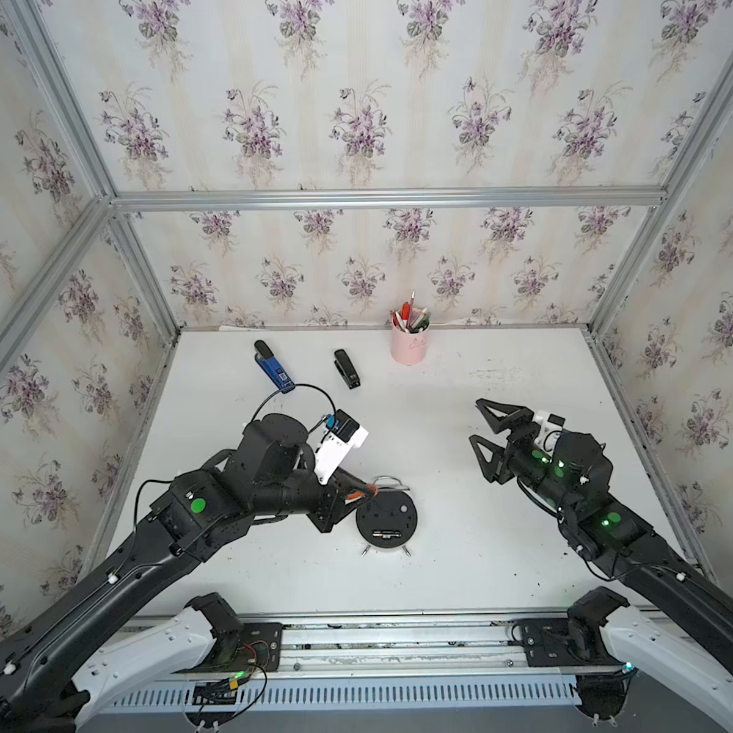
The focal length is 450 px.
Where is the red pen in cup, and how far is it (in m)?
(406, 307), 1.091 m
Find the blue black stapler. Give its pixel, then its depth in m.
(271, 366), 1.101 m
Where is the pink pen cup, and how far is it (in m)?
(409, 339), 1.085 m
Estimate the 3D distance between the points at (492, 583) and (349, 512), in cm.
38.2
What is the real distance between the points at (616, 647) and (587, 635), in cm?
4.1
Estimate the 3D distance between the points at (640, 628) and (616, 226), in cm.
84.0
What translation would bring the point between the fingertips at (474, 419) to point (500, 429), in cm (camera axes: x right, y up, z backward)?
1.9, -0.6, 8.9
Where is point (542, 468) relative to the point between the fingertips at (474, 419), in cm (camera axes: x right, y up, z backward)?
7.3, -5.8, 11.3
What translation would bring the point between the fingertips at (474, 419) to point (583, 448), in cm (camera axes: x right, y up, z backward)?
9.8, -1.8, 18.3
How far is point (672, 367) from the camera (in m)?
0.997
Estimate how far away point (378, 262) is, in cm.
112.1
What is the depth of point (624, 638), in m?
0.604
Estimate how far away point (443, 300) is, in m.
1.216
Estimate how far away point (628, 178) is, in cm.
96.4
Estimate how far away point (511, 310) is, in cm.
124.5
